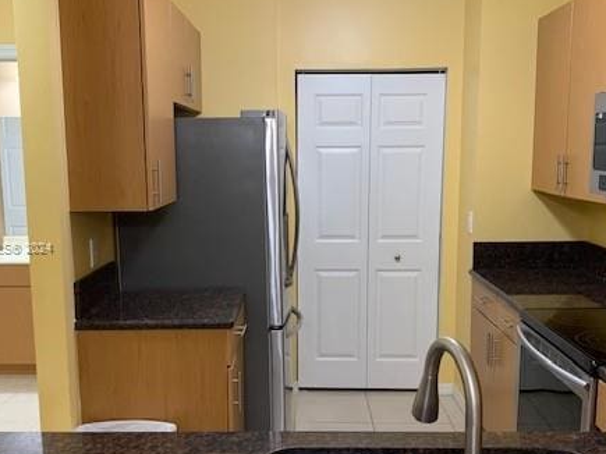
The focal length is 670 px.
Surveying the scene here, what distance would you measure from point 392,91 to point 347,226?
2.90 ft

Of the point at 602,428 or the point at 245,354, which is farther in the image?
the point at 245,354

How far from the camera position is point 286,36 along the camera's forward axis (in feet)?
13.2

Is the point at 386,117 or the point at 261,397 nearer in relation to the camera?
the point at 261,397

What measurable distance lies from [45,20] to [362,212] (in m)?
2.35

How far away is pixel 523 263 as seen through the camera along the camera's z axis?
12.3 feet

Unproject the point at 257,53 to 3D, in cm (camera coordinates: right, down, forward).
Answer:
(-27, -102, 396)

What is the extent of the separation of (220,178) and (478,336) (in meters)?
1.66

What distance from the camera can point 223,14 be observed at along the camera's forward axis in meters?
3.93

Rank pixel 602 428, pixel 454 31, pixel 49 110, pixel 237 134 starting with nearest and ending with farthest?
pixel 602 428, pixel 49 110, pixel 237 134, pixel 454 31

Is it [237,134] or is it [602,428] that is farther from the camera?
[237,134]

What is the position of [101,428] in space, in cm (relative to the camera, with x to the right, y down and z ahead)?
(-77, 77, 252)

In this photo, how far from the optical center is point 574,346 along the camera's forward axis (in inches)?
87.8

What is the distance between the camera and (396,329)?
4318 mm

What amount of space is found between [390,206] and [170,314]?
192 centimetres

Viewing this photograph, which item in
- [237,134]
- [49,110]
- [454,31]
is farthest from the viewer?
[454,31]

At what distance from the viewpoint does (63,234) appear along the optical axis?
8.14 feet

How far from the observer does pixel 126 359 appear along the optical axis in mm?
2654

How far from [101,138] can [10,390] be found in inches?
96.2

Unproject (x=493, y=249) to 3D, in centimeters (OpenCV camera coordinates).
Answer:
(108, 13, 377)

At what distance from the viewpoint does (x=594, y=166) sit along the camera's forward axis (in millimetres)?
2817

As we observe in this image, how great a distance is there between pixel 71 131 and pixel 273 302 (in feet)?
3.90

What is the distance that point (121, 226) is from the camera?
3143 mm
